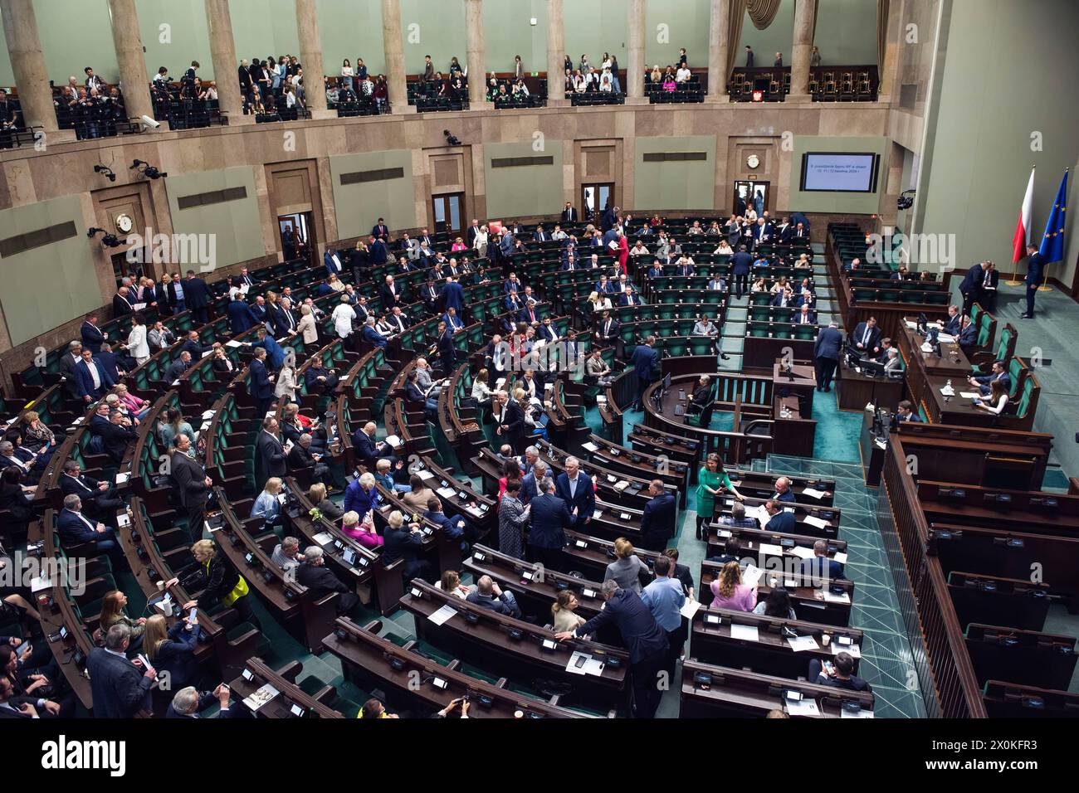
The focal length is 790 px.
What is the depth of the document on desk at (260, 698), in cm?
575.0
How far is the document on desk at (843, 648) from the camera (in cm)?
662.7
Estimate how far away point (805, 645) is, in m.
6.664
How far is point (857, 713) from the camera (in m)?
5.863
